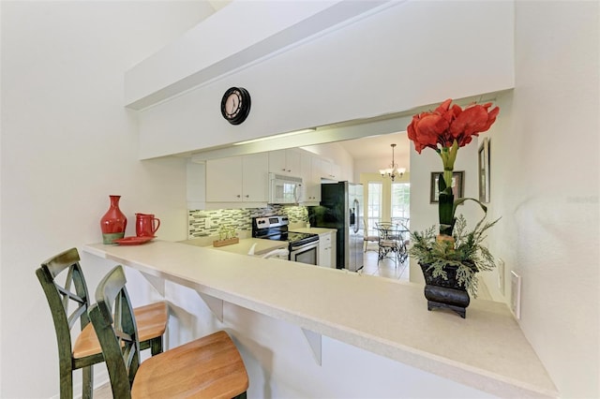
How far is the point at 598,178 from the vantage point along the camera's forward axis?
0.39 meters

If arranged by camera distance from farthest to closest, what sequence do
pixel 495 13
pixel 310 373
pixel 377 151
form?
pixel 377 151 > pixel 310 373 > pixel 495 13

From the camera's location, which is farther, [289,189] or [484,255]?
[289,189]

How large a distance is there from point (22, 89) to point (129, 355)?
77.1 inches

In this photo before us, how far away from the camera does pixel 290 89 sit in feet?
4.26

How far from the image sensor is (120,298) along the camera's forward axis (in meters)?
1.11

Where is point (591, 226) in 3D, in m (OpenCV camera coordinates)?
(0.48, 0.04, 0.40)

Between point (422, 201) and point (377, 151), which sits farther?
point (377, 151)

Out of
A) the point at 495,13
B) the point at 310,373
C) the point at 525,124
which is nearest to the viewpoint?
the point at 525,124

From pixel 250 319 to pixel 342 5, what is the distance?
157 cm

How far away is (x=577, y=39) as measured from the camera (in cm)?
45

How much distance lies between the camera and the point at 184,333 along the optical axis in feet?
5.70

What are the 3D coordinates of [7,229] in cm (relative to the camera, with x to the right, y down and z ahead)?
(-195, 20, 164)

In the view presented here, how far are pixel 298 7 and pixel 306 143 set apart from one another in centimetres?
67

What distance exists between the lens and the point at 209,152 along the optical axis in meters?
2.15

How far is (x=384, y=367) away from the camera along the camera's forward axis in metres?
0.91

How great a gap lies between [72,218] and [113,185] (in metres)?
0.38

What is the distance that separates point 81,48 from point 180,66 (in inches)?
40.1

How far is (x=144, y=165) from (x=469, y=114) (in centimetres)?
257

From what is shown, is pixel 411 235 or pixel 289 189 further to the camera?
pixel 289 189

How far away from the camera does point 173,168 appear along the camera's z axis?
2.54m

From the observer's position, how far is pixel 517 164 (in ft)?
2.40

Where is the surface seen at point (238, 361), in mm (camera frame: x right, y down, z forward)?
(-285, 750, 1137)
